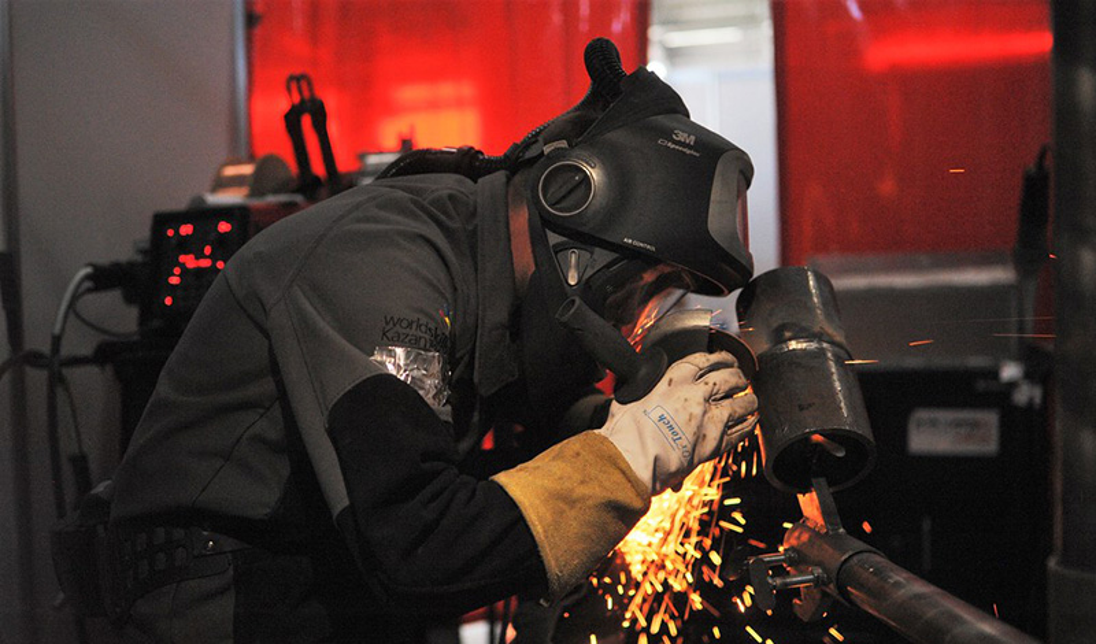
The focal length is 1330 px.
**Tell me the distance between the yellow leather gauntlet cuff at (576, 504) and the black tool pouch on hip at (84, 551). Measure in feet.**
~1.9 feet.

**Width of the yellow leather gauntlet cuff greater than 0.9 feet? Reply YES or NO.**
NO.

